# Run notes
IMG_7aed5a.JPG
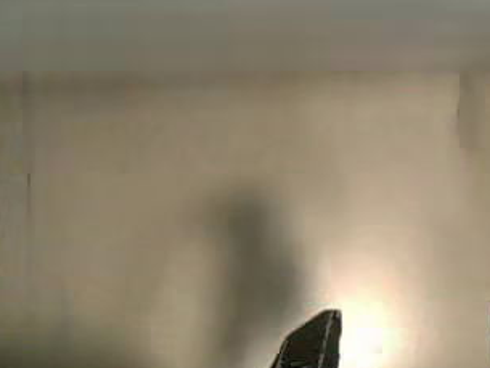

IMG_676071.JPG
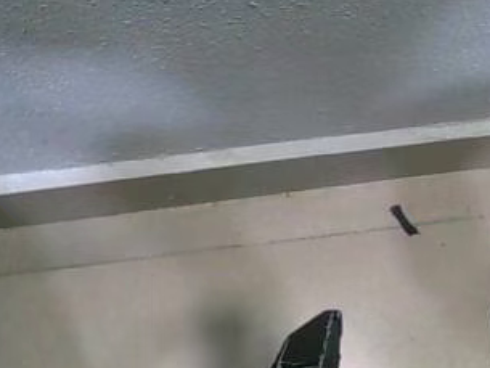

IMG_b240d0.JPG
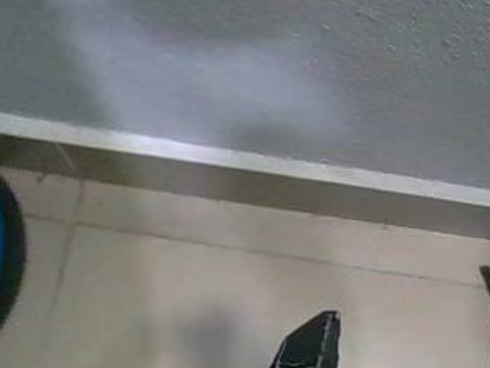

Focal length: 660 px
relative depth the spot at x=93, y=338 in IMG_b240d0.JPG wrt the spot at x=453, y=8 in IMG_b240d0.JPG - 32 cm
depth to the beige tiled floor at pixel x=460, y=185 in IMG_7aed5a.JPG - 67 cm
